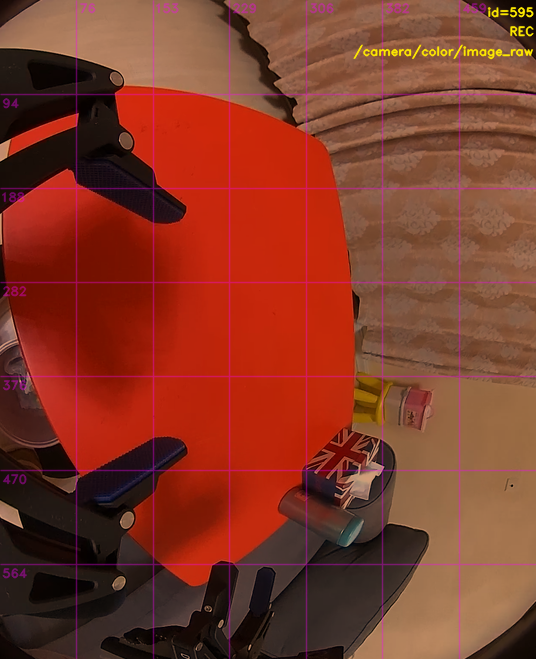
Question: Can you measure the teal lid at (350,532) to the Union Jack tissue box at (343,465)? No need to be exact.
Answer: about 14 cm

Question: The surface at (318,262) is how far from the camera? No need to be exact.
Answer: about 42 cm

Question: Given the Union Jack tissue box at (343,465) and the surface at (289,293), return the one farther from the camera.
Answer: the Union Jack tissue box at (343,465)

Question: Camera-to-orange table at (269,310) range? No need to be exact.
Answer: about 35 cm

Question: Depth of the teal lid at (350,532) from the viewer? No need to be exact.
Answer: about 32 cm

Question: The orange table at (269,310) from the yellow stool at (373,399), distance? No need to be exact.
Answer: about 141 cm

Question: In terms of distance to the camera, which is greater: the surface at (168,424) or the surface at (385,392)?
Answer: the surface at (385,392)

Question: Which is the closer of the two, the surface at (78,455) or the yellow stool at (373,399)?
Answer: the surface at (78,455)

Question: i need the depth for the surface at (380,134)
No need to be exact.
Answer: about 70 cm

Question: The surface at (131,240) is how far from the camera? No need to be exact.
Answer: about 20 cm

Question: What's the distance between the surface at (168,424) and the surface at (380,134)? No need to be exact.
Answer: about 108 cm

